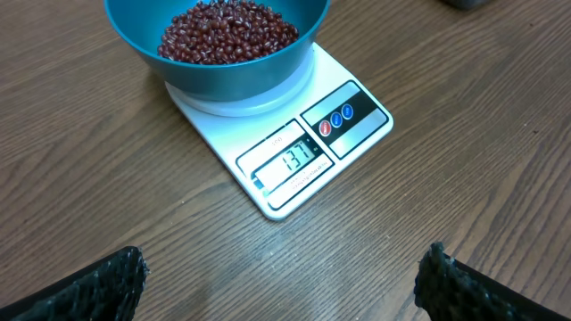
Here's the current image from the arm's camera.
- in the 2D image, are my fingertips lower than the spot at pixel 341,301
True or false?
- false
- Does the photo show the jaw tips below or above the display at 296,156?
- below
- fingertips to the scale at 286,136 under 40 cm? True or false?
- true
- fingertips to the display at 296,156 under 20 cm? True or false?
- true
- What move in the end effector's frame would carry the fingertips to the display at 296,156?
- right 0.9 cm, down 3.4 cm, forward 15.6 cm
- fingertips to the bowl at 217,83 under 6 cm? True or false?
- false
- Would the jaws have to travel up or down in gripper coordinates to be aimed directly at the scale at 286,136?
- down
